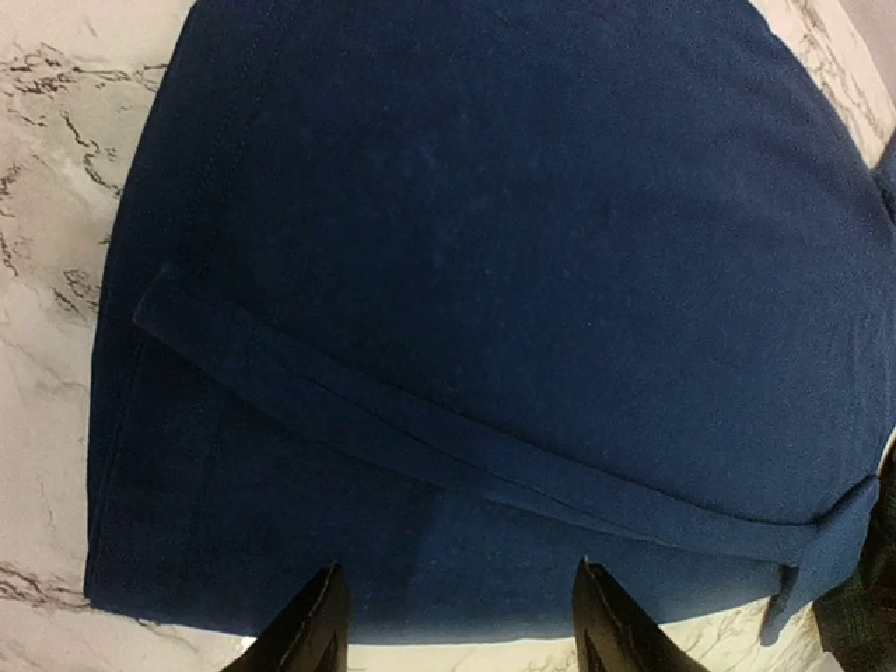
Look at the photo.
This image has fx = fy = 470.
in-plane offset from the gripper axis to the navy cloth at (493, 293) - right by 10 mm and up by 43 mm
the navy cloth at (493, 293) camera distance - 139 mm
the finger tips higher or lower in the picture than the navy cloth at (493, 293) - lower
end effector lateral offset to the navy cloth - right by 10 mm
